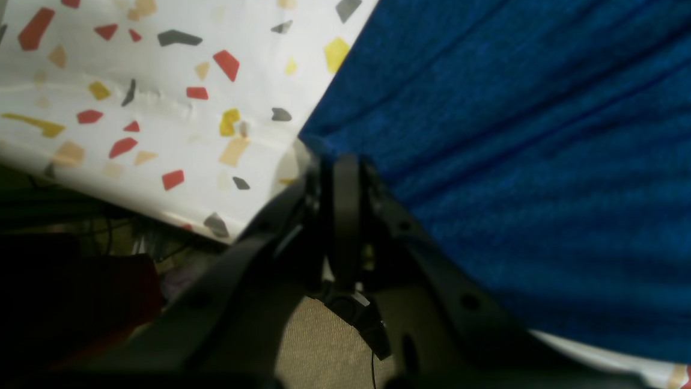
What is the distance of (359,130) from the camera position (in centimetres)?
14.2

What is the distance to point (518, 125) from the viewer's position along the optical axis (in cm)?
13.4

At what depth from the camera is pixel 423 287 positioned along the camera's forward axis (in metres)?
0.069

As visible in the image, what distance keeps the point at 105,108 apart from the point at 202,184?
62 mm

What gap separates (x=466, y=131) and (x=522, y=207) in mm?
38

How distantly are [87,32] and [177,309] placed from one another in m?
0.153

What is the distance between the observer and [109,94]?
145mm

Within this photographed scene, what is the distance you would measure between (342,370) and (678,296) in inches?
36.69

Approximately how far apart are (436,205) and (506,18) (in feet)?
0.269

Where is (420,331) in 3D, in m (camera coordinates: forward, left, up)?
(0.072, -0.016, -0.030)

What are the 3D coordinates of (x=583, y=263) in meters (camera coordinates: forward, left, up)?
(0.131, -0.094, -0.028)

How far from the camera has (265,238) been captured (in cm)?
8.0

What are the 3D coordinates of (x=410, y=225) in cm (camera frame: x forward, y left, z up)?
(8.8, -1.7, -0.8)

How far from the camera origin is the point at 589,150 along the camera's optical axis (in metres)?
0.132

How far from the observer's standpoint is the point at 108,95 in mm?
145

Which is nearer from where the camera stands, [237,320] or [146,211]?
[237,320]

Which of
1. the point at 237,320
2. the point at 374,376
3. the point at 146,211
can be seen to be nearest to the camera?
the point at 237,320

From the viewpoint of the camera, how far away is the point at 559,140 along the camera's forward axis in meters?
0.133

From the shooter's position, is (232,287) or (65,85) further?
(65,85)

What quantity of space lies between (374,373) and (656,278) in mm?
916

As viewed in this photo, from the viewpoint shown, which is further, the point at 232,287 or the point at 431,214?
the point at 431,214

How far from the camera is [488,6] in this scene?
13.6cm

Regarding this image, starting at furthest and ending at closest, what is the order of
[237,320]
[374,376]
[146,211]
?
1. [374,376]
2. [146,211]
3. [237,320]
